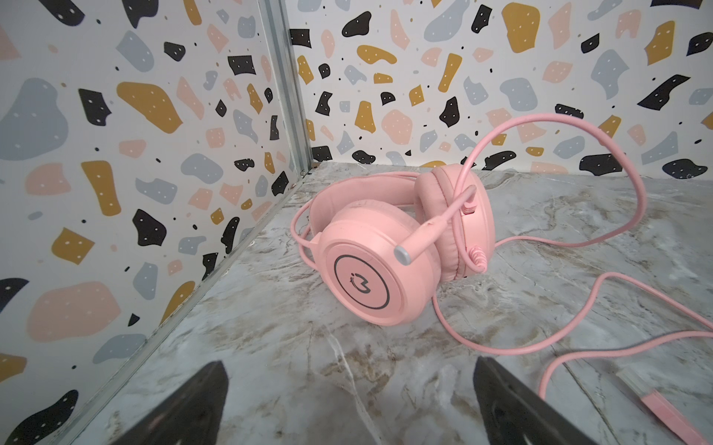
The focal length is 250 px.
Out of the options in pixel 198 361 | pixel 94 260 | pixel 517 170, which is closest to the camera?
pixel 198 361

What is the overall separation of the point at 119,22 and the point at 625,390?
51.1 centimetres

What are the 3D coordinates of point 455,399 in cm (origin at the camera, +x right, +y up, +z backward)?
(7.4, -11.0, -17.7)

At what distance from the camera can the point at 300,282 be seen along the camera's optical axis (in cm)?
27.4

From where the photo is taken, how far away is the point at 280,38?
41.2 cm

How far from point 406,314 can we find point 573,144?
42.8cm

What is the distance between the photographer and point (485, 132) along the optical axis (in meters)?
0.428

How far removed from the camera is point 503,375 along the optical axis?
0.080 m

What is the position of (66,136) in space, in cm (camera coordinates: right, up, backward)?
(-24.6, 7.9, -21.6)

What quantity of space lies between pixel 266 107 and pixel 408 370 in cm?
43.9

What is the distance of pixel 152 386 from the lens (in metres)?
0.205

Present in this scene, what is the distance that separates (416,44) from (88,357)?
0.546 metres

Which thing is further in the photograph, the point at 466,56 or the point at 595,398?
the point at 466,56

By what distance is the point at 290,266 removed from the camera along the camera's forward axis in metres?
0.294

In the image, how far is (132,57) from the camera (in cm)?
25.4

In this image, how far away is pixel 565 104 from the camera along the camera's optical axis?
37.7 centimetres

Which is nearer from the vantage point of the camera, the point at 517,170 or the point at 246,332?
the point at 246,332

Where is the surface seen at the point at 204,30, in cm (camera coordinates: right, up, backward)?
(-18.8, 24.4, -32.0)

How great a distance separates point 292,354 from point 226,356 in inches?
2.31

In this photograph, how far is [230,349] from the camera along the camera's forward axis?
22.2cm

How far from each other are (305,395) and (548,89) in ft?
1.611

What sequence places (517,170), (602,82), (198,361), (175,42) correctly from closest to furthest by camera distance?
1. (198,361)
2. (175,42)
3. (602,82)
4. (517,170)

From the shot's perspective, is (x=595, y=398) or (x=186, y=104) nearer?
(x=595, y=398)
